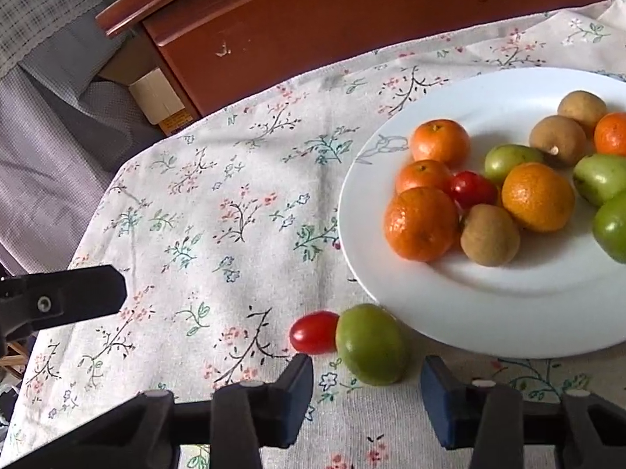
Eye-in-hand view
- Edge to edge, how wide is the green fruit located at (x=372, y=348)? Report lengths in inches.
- 1.0 inches.
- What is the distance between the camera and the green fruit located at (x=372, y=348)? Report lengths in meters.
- 0.165 meters.
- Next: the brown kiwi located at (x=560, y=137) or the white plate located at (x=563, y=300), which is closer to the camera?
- The white plate.
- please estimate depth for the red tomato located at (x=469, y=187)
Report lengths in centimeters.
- 18.9 centimeters.
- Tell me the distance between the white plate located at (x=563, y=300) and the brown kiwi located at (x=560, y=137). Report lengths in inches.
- 3.5 inches.
